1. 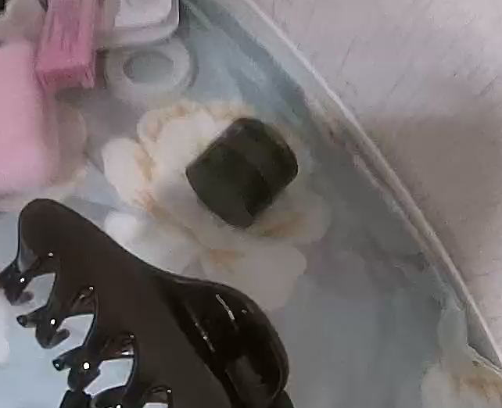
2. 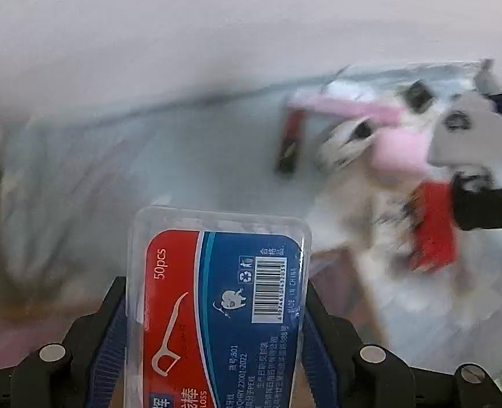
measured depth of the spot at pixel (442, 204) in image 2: 0.331 metres
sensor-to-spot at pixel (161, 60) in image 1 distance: 0.229 metres
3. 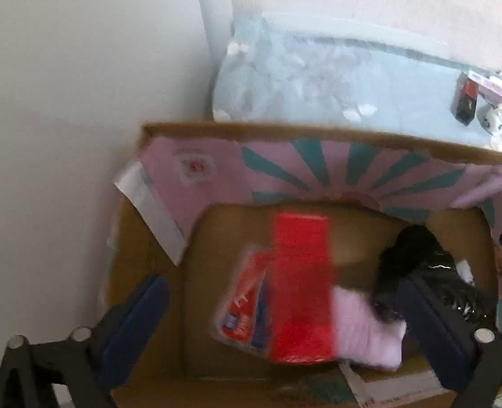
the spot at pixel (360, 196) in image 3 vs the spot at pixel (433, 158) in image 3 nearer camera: The spot at pixel (433, 158) in image 3
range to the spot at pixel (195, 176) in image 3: 0.213 metres
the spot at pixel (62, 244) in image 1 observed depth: 0.115 metres
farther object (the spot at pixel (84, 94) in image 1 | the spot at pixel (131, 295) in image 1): The spot at pixel (84, 94) in image 1
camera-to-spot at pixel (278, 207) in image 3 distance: 0.243 metres
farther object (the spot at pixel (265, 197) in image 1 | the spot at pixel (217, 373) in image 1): The spot at pixel (265, 197) in image 1
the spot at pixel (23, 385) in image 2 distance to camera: 0.058 metres
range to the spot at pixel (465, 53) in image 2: 0.434 metres
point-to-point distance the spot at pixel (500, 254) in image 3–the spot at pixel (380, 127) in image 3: 0.194 metres
